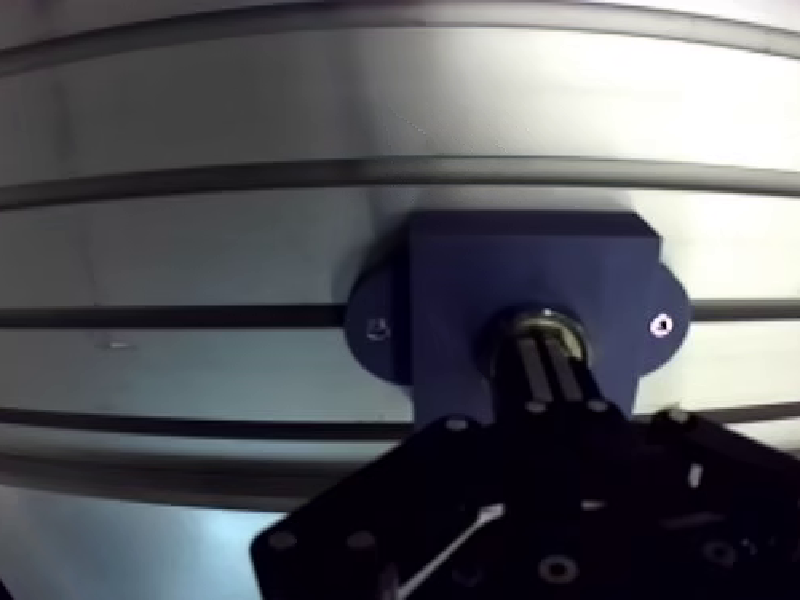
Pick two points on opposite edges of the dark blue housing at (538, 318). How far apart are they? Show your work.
Real span ≈ 11.8 cm
Edges: (344, 318), (689, 318)
Span in pixels = 689 - 344 = 345 px
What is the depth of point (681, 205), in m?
0.192
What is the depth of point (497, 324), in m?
0.182
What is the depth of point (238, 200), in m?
0.190
